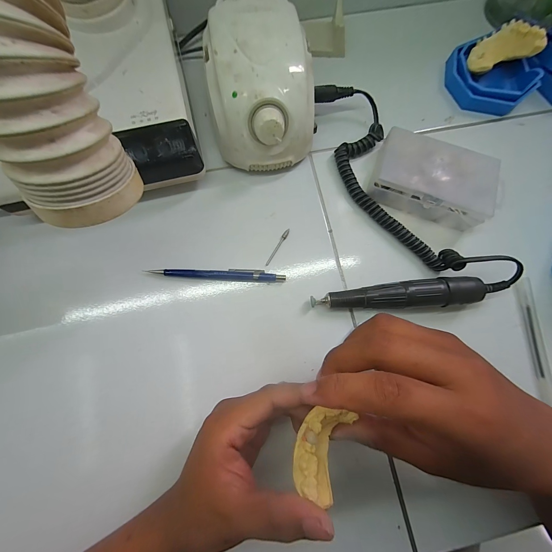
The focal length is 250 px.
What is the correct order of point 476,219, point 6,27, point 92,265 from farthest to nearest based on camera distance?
point 92,265 > point 476,219 > point 6,27

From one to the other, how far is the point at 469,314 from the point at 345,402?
0.209 m

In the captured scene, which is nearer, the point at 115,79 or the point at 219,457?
the point at 219,457

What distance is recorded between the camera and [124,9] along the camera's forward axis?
222 millimetres

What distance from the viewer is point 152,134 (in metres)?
0.218

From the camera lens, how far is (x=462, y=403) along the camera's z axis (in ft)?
0.393

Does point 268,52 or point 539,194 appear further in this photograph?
point 539,194

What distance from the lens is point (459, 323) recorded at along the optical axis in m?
0.257

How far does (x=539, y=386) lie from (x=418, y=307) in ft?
0.462

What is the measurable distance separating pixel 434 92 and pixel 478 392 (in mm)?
351

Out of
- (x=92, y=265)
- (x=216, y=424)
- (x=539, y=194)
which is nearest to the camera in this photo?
(x=216, y=424)

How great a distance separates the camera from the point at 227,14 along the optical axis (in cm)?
22.6

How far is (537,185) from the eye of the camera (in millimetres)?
296

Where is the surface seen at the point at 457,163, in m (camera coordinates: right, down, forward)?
(0.179, -0.111, 0.251)

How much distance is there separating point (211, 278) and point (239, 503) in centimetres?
17.6

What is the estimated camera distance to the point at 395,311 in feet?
0.802

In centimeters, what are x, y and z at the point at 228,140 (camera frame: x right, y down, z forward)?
(-4.6, -13.3, 24.9)

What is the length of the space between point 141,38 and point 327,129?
0.206 metres

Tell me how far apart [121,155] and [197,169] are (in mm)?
107

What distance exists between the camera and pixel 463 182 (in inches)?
9.78

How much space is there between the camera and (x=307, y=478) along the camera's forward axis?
5.71 inches

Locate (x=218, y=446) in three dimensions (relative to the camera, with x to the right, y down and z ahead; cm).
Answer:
(-3.7, 10.8, 16.1)
